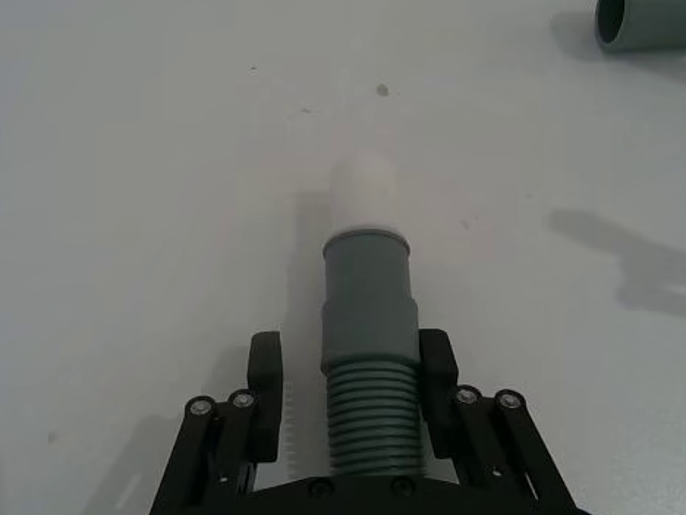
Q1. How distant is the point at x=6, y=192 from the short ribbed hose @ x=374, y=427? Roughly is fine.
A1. 16 cm

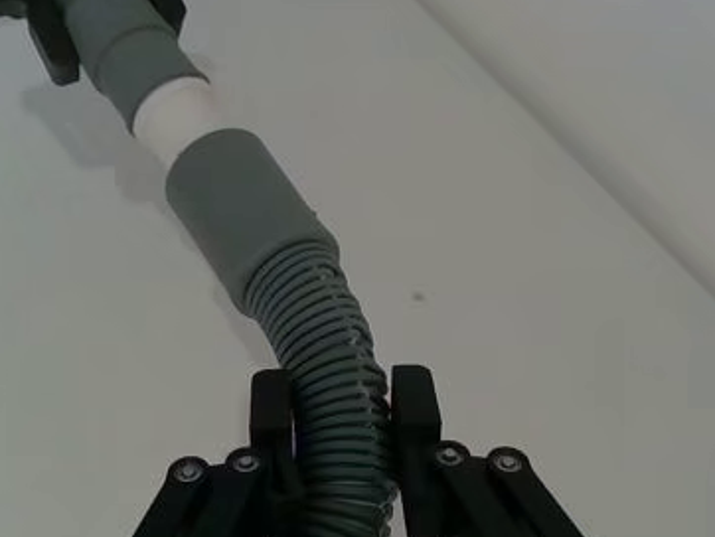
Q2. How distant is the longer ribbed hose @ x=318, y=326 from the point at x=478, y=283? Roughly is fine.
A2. 18 cm

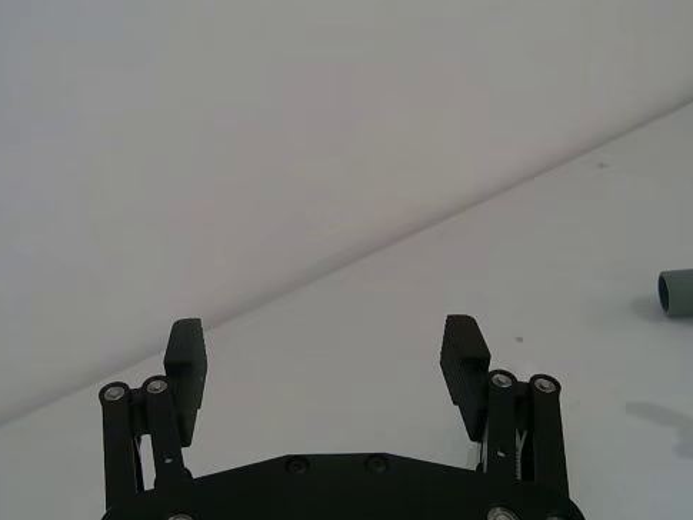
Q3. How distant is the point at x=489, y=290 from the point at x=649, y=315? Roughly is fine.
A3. 9 cm

